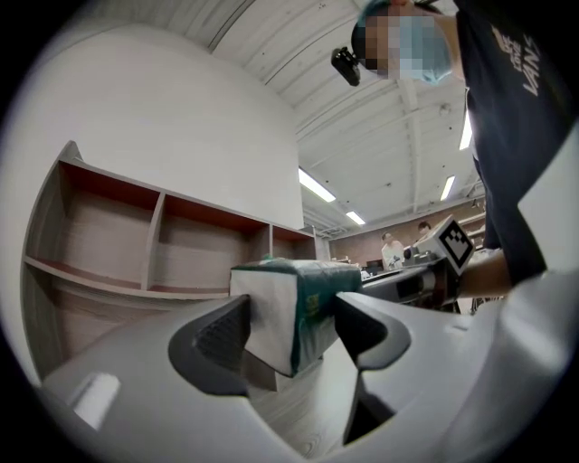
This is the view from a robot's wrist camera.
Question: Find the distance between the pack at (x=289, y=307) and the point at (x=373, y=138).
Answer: Around 2.52 m.

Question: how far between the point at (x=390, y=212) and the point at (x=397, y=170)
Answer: Around 2.09 m.

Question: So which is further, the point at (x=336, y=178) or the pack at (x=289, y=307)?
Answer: The point at (x=336, y=178).

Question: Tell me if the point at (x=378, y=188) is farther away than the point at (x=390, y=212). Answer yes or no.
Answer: No.

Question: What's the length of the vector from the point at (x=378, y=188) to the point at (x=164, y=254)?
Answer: Around 3.67 m.

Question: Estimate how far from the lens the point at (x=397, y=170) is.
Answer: Around 2.26 m.

